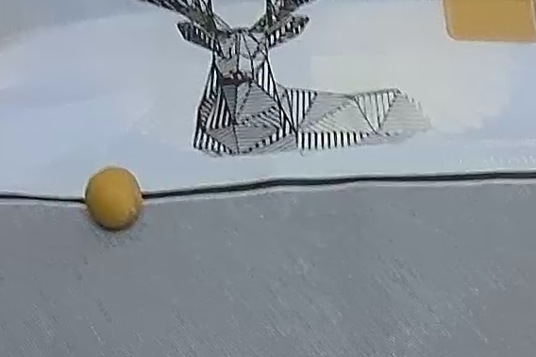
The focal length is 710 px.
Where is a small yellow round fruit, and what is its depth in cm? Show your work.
Location: (115, 199)
Edge pixels: (103, 168), (123, 228)
Apparent span = √((123 − 103)² + (228 − 168)²) = 63 px
Real span ≈ 2.9 cm
Depth = focal length × real span ÷ apparent span = 710 × 2.9 ÷ 63 = 32.7 cm
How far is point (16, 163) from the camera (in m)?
0.359
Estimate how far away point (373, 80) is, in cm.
38.7
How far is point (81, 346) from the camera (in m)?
0.280
